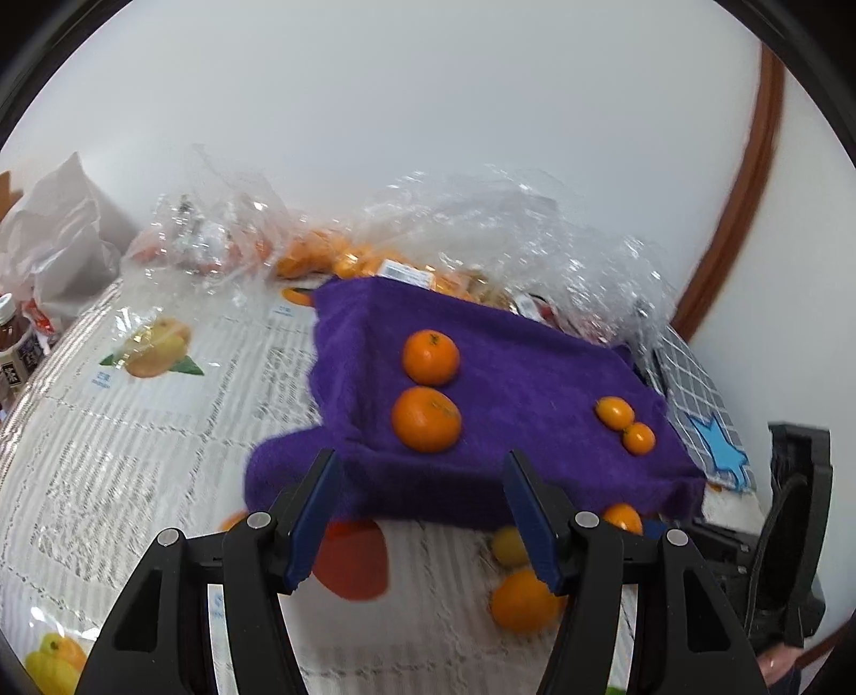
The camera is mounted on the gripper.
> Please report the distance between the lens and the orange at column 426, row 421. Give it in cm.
Approximately 18 cm.
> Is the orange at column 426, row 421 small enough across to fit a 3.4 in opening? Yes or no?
Yes.
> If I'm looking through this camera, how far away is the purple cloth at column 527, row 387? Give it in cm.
Approximately 30 cm.
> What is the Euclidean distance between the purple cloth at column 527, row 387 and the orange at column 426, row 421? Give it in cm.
Approximately 15 cm.
